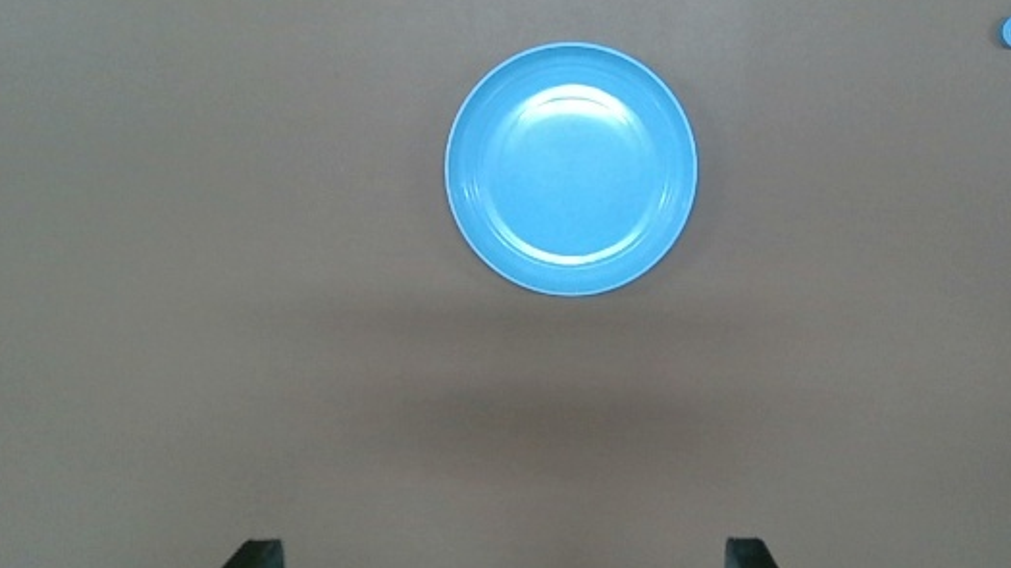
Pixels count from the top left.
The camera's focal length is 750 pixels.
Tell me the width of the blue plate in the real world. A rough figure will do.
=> Looks like 20 cm.
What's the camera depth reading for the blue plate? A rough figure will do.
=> The camera is 60 cm from the blue plate.
